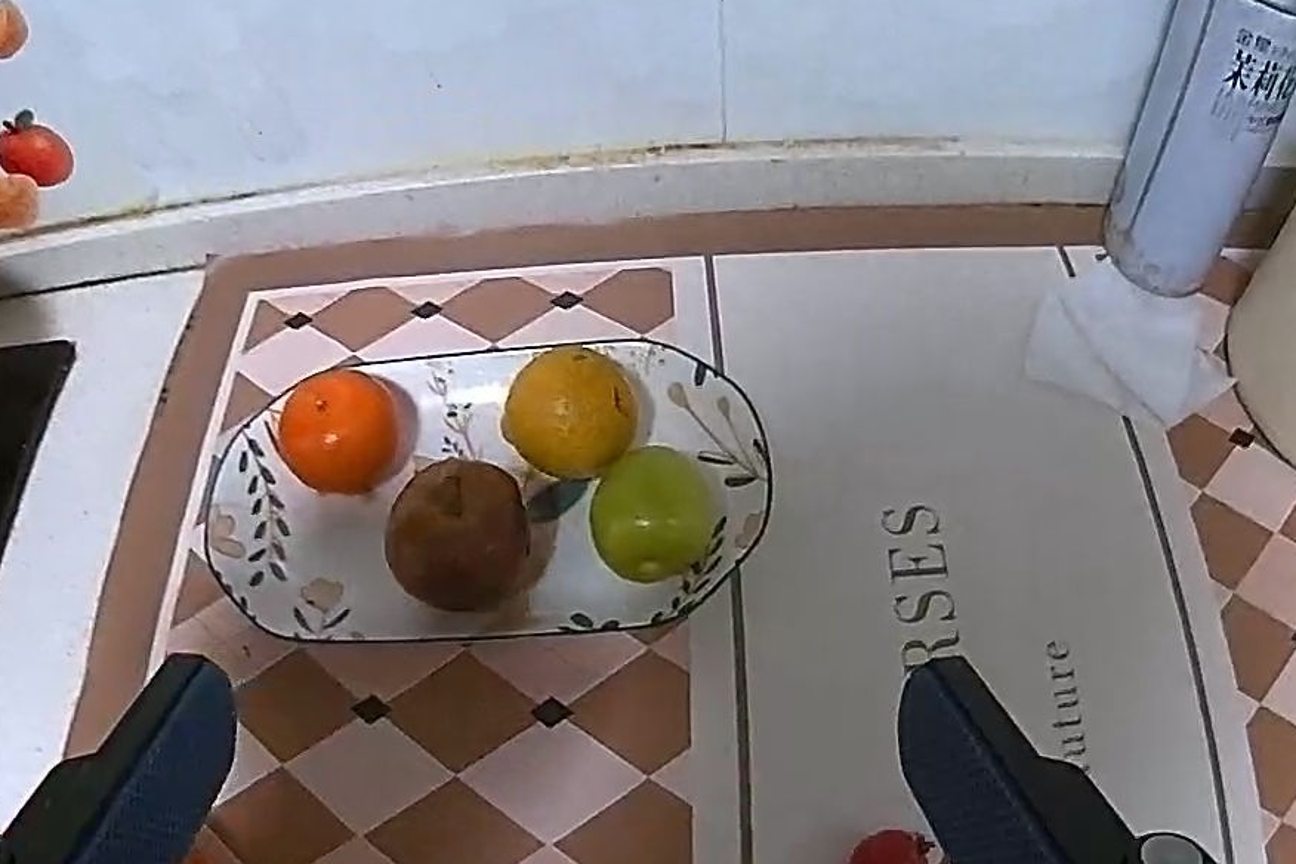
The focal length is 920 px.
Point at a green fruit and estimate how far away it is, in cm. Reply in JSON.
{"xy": [653, 514], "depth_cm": 37.6}
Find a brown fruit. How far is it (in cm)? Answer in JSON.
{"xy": [457, 533], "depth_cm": 37.4}
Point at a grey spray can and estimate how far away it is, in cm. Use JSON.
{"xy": [1213, 104], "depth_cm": 36.4}
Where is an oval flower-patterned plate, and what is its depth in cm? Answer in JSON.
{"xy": [261, 577], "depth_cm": 42.4}
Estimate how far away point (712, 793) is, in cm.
35.6
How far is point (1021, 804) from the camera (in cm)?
7.7
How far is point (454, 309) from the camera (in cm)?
53.0
